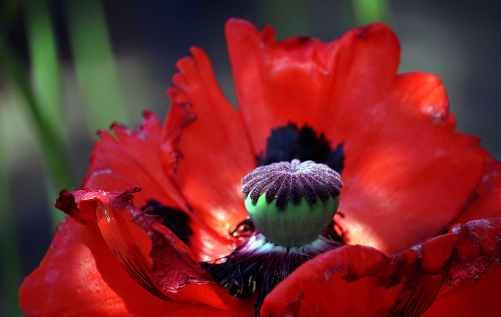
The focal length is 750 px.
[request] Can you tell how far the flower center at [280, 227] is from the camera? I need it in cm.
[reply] 15.4 centimeters
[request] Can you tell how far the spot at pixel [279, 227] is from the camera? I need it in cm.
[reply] 15.4 centimeters
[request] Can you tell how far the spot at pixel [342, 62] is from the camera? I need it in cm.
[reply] 18.2 centimeters
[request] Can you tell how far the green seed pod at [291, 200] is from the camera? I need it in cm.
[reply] 15.1 centimeters
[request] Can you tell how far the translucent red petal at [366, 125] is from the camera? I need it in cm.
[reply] 17.9 centimeters
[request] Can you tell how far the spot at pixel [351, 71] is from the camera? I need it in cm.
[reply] 18.1 centimeters
